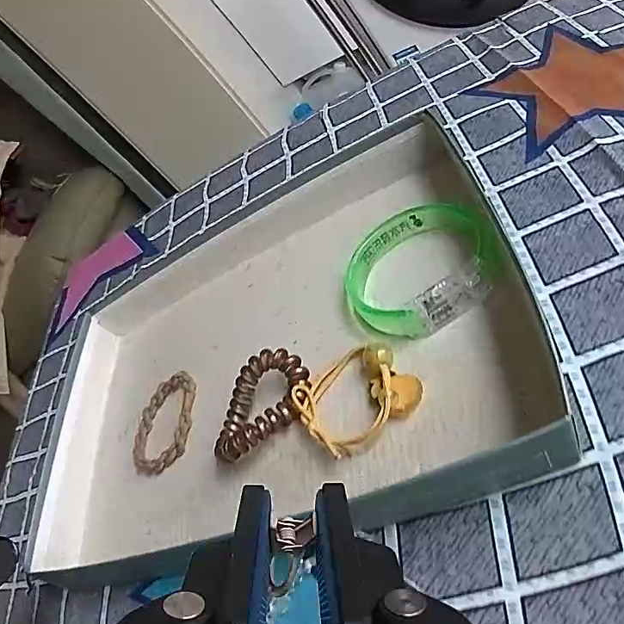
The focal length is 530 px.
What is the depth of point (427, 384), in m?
0.22
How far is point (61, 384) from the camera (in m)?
0.45
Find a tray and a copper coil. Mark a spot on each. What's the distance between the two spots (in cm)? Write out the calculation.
Tray: at (491, 424), depth ≈ 19.1 cm
Copper coil: at (242, 432), depth ≈ 24.0 cm
Offset across the image ≈ 9.8 cm
Depth offset = 24.0 - 19.1 = 4.9 cm
Total distance = √(offset across the image² + depth offset²) = √(9.8² + 4.9²) = 11.0 cm
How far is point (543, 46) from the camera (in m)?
0.29
